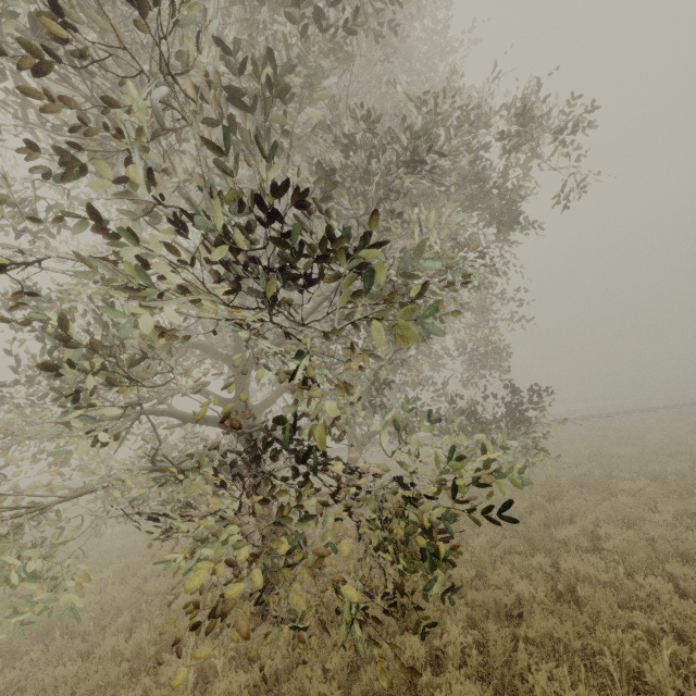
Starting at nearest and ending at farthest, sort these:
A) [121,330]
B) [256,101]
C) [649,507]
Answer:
[121,330] < [256,101] < [649,507]

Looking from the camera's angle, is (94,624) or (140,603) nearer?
(94,624)

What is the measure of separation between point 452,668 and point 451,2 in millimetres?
16418

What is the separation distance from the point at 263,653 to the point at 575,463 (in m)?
14.9

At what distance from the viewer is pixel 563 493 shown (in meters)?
11.1

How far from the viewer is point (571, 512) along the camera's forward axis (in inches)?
388

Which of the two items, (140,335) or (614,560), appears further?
(614,560)

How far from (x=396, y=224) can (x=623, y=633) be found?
6956 millimetres

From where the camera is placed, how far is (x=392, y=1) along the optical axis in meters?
4.80

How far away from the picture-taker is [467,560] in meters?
7.54

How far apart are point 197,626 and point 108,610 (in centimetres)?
555

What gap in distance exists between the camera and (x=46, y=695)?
16.9ft

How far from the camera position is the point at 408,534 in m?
2.95

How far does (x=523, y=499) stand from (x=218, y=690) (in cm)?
964

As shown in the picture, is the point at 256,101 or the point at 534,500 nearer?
the point at 256,101

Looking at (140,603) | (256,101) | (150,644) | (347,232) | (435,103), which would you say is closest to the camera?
(347,232)

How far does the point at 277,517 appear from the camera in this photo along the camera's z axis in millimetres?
3271

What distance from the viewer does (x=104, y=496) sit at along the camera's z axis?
21.9ft

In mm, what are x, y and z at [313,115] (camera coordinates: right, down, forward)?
(-356, -2415, 3619)

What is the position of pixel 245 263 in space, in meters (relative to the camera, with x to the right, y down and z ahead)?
(-0.70, -0.57, 2.36)

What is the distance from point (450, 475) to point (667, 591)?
9.77 m

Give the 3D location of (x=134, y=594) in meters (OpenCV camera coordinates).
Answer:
(-4.56, 5.25, 7.42)
